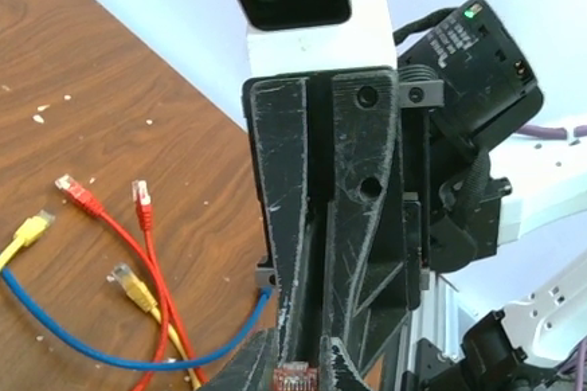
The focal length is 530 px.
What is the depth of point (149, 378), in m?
0.39
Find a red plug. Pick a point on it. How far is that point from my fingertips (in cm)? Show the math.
Where the fingertips would meet: at (296, 343), depth ~ 14.8 cm
Red plug: at (79, 195), depth ~ 43.9 cm
Forward = object depth - fingertip depth = 43.9 - 14.8 = 29.1 cm
Right of the fingertips ~ -19.9 cm
Down from the fingertips ~ -7.6 cm
Distance = sqrt(forward**2 + right**2 + down**2) = sqrt(29.1**2 + (-19.9)**2 + (-7.6)**2) = 36.1 cm
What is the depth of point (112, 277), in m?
0.42
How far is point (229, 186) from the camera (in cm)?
61.9
